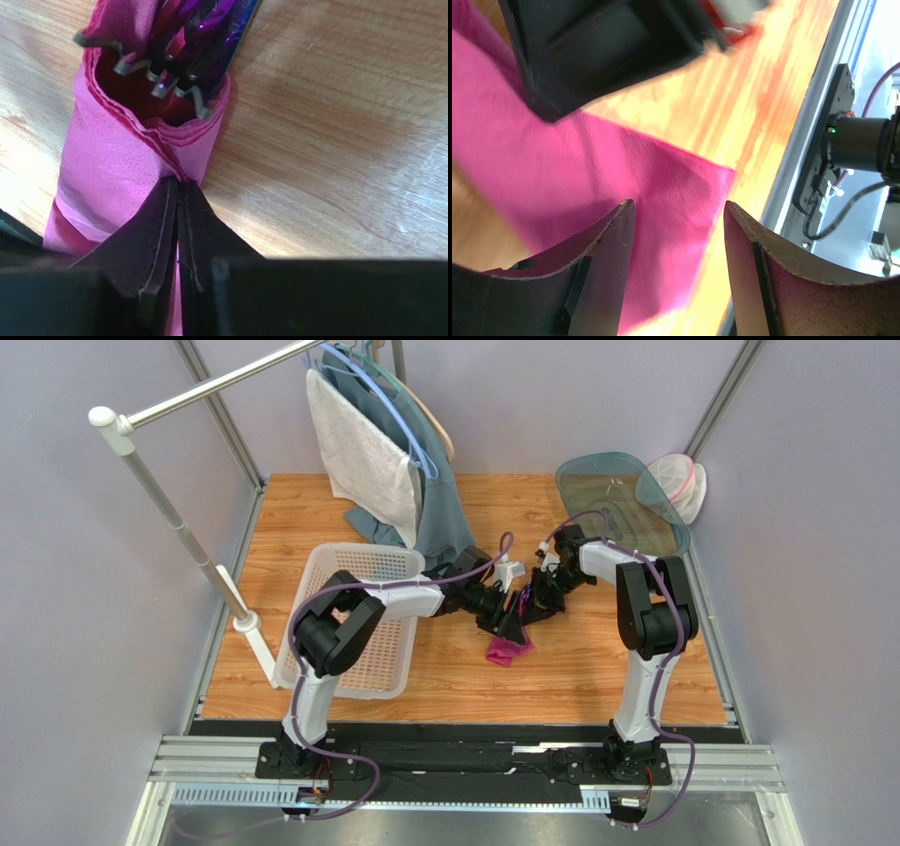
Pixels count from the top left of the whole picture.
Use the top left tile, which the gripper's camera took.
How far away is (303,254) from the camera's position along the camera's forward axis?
146 mm

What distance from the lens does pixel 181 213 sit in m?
0.112

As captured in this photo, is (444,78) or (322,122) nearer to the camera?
(444,78)

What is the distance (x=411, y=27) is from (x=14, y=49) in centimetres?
12.7

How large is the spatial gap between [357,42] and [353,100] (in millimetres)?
14

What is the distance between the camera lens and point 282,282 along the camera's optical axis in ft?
0.113

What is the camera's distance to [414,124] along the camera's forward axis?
8.4 centimetres

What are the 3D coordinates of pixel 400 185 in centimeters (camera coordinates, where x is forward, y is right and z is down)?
(9.9, 3.7, 0.3)

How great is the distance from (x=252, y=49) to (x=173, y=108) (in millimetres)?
30

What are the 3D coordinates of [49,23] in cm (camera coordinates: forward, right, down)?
(12.1, -5.0, -4.1)

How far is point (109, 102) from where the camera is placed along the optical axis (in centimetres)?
11.3

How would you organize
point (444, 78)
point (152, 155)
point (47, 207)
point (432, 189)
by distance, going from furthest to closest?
point (47, 207) > point (152, 155) > point (432, 189) > point (444, 78)

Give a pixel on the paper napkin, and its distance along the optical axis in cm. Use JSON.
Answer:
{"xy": [128, 160], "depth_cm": 13.6}

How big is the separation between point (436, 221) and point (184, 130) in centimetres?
6.0

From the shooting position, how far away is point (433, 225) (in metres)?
0.103

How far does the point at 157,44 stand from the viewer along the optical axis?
9.9 centimetres

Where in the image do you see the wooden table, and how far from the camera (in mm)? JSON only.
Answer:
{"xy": [431, 94], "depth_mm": 78}

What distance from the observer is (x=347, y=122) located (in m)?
0.093

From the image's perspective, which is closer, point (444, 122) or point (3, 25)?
point (444, 122)
